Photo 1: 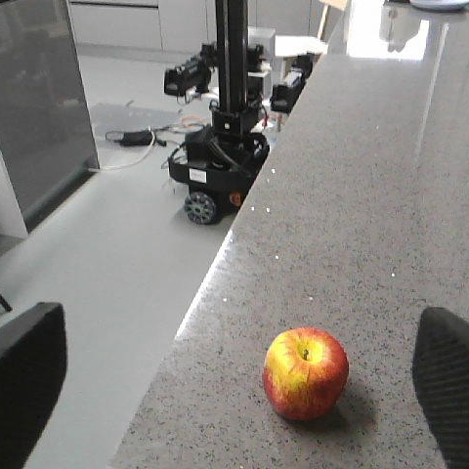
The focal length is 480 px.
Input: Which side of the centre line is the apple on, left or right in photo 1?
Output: right
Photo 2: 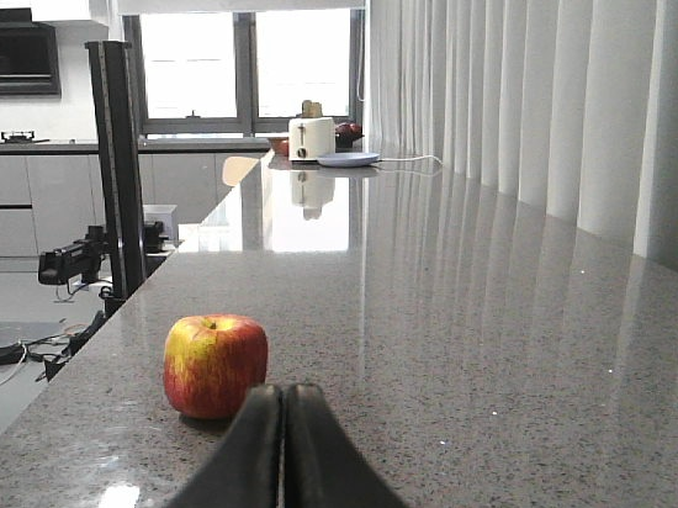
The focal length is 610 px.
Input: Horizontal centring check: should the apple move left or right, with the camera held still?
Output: right
